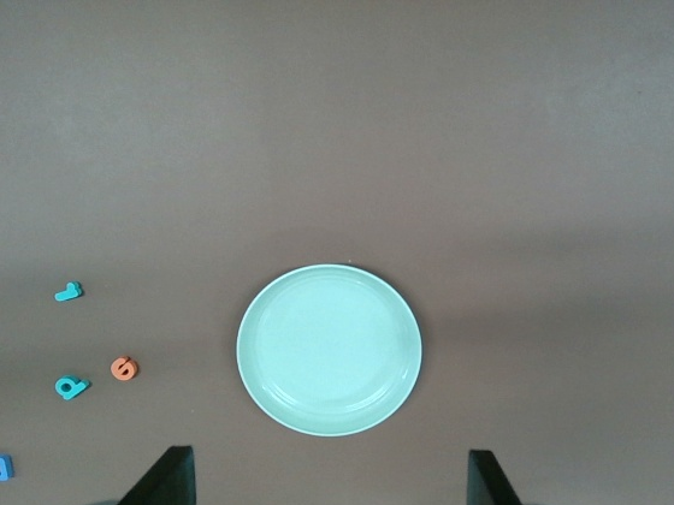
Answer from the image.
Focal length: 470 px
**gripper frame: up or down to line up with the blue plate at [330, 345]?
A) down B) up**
A) down

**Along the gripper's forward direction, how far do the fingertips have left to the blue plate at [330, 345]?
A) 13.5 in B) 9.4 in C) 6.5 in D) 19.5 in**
A) 13.5 in

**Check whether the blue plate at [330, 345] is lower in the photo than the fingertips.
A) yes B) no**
B) no

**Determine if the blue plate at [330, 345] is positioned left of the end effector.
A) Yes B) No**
A) Yes

